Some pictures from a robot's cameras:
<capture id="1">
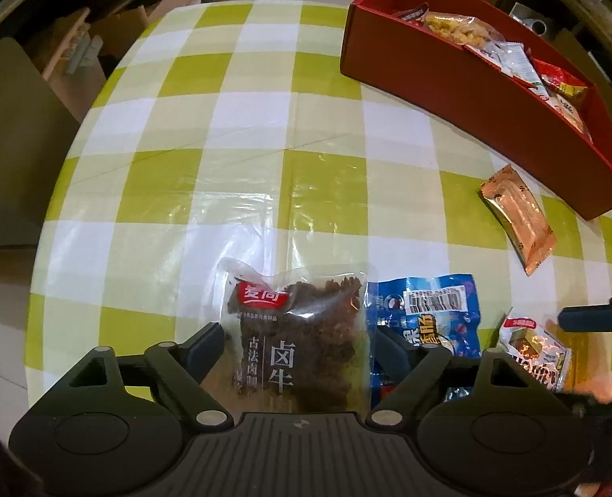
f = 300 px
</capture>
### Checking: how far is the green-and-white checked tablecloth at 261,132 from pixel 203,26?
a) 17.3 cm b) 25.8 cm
a

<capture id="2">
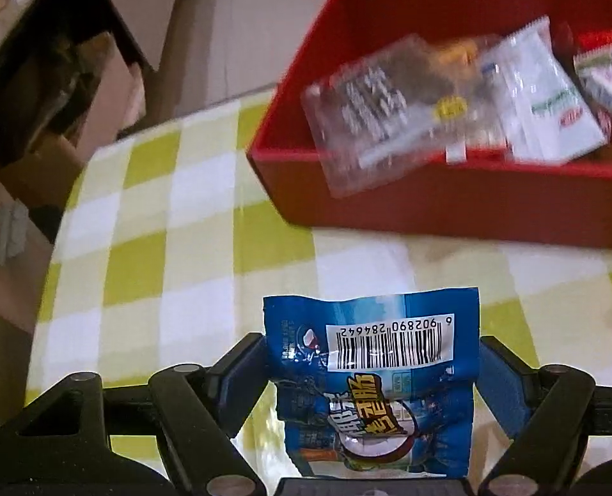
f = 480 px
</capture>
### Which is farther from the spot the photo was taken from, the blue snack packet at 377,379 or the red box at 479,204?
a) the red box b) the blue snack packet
a

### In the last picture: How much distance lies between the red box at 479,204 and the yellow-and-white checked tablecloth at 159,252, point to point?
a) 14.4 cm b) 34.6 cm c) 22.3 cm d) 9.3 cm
c

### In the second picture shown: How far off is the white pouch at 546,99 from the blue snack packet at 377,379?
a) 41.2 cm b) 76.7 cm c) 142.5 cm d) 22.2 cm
d

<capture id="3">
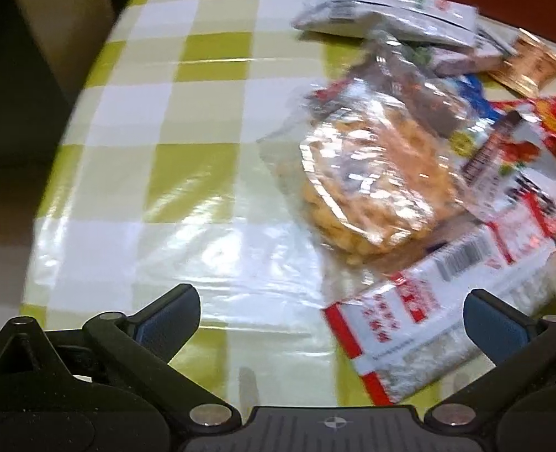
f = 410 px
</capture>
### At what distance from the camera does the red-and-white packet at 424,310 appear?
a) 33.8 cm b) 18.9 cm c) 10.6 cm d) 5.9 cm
b

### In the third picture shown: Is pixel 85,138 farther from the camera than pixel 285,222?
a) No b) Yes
b

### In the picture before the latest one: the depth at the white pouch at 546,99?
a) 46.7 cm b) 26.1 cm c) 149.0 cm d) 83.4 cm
b

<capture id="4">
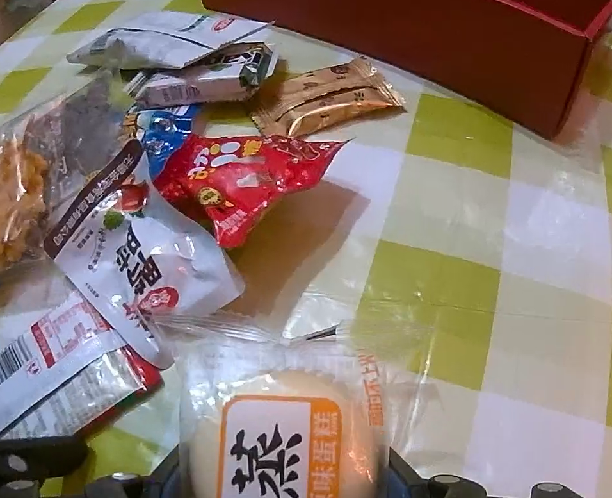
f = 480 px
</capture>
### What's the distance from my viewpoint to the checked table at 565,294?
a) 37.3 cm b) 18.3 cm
b

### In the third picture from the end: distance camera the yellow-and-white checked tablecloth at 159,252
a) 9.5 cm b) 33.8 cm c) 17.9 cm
b

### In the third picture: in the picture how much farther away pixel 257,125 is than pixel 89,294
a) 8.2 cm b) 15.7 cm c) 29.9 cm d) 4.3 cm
d

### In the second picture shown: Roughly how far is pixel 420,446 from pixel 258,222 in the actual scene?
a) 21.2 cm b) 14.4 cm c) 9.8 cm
a

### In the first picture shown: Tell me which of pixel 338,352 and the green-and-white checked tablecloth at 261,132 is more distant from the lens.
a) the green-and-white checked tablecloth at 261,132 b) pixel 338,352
a

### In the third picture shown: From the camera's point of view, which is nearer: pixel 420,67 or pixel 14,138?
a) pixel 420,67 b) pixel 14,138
a

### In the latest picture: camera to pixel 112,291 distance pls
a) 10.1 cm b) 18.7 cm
b

